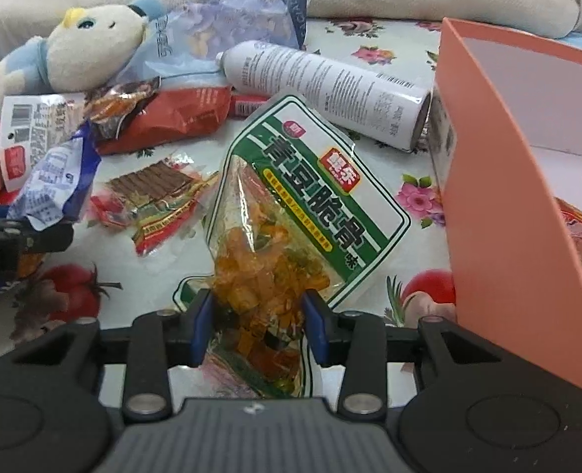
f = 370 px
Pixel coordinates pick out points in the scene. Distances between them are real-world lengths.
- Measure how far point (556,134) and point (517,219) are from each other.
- 25 cm
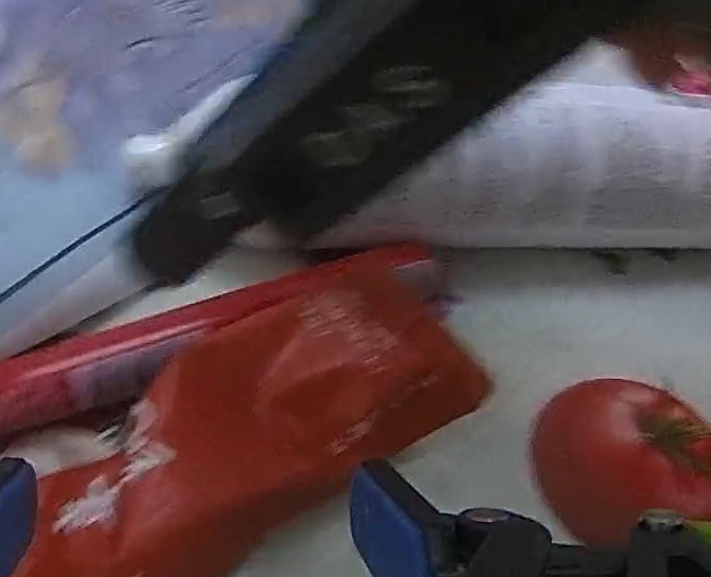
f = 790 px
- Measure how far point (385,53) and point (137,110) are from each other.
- 17 cm
